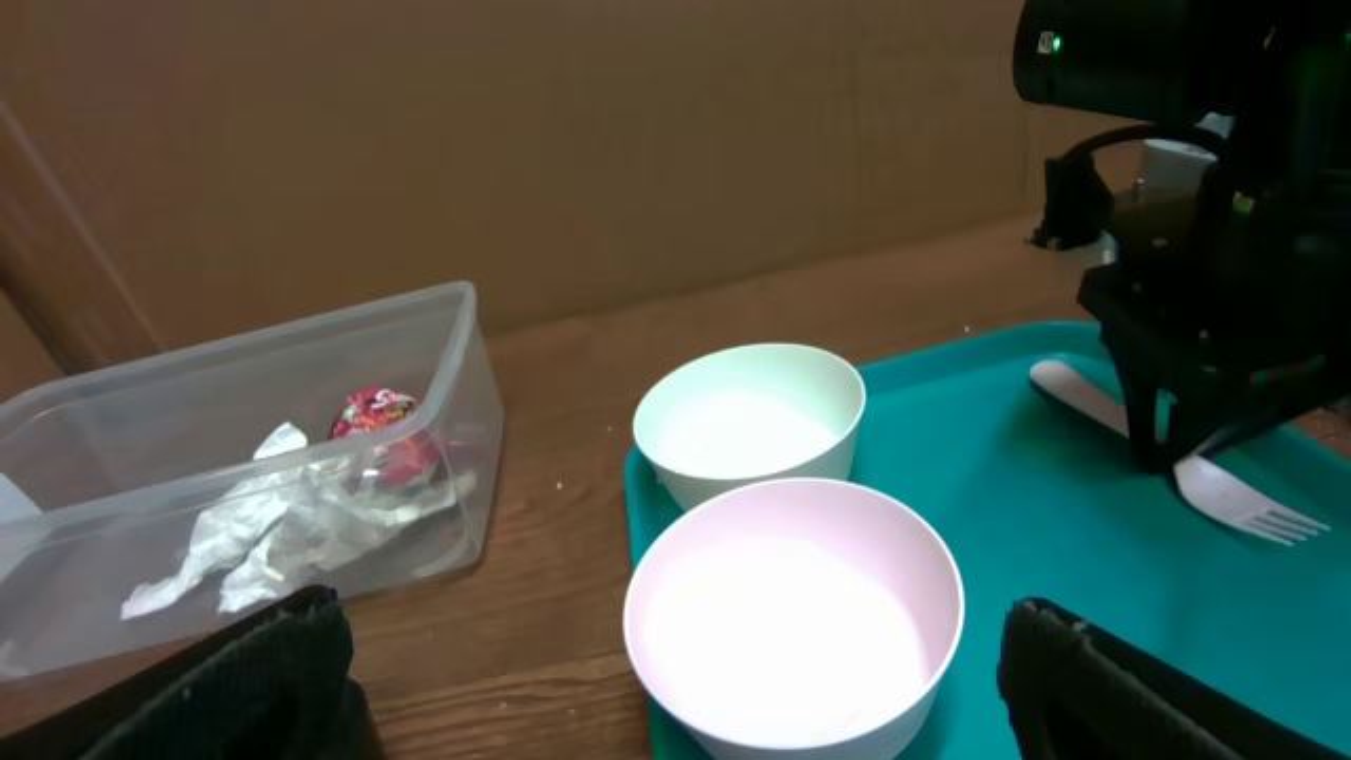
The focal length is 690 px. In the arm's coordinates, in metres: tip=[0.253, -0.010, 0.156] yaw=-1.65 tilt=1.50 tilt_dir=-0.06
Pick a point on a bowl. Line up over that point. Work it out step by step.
Bowl: pixel (794, 604)
Spot straight below the gripper: below the picture
Offset right in the picture ~ 0.020 m
Offset up in the picture ~ 0.132 m
Picture right, in the arm's axes = (cos(yaw), sin(yaw)) = (cos(-1.65), sin(-1.65)) = (-0.079, -0.997)
Picture up, in the arm's axes = (-sin(yaw), cos(yaw)) = (0.997, -0.079)
Move = offset right * picture right + offset up * picture up = 0.020 * (-0.079, -0.997) + 0.132 * (0.997, -0.079) = (0.130, -0.030) m
Target = tip + move = (0.253, -0.010) + (0.130, -0.030) = (0.383, -0.040) m
Distance to move = sqrt(0.130**2 + (-0.030)**2) = 0.133 m
Already lined up (within 0.02 m)? 0.133 >= 0.02, so no
